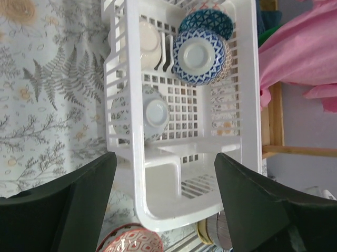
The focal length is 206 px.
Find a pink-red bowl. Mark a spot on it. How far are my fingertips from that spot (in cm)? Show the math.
Where the fingertips would meet: pixel (164, 154), depth ≈ 14.9 cm
Pink-red bowl: pixel (130, 243), depth ≈ 32.4 cm
Ahead = object depth - fingertip depth = 32.4 - 14.9 = 17.5 cm
Right of the fingertips ≈ -5.9 cm
Down from the fingertips ≈ 16.4 cm
Straight-line distance = √(ahead² + right² + down²) = √(17.5² + (-5.9)² + 16.4²) = 24.7 cm
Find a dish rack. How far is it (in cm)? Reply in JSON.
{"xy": [132, 105], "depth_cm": 23.3}
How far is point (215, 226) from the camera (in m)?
0.411
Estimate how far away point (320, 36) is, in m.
0.478
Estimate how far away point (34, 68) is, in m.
0.294
